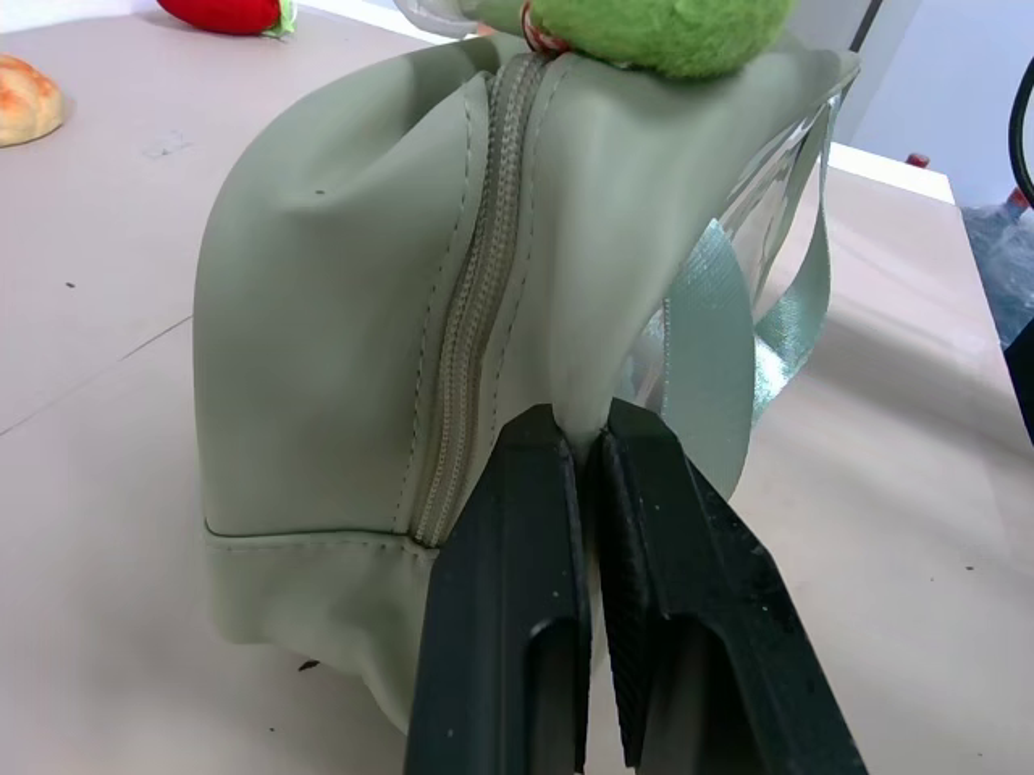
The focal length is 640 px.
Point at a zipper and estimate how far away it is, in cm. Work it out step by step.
Position in the image: (475, 302)
Endpoints: (429, 544), (526, 54)
Apparent size = √((526 − 429)² + (544 − 54)²) = 500 px
Actual size ≈ 8.5 cm
Depth = focal length × actual size ÷ apparent size = 640 × 8.5 ÷ 500 = 10.9 cm
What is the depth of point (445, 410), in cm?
11.1
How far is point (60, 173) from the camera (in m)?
0.351
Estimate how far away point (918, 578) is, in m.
0.244
